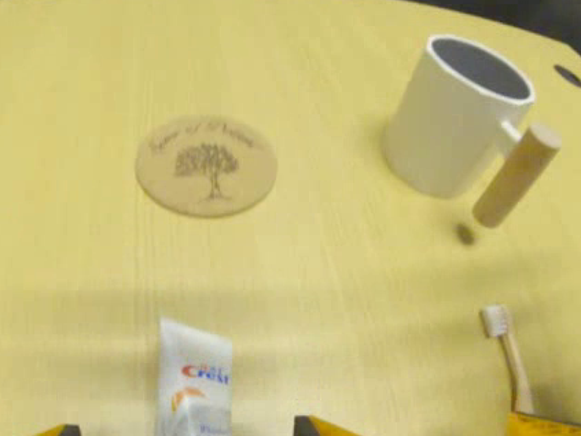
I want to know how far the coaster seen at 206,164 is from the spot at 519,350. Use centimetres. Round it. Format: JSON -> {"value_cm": 25}
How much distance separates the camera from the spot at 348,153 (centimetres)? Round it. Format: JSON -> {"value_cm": 32}
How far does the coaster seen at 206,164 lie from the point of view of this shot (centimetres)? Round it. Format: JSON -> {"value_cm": 28}
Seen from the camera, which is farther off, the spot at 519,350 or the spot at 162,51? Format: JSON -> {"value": "spot at 162,51"}
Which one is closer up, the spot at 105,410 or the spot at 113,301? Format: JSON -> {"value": "spot at 105,410"}
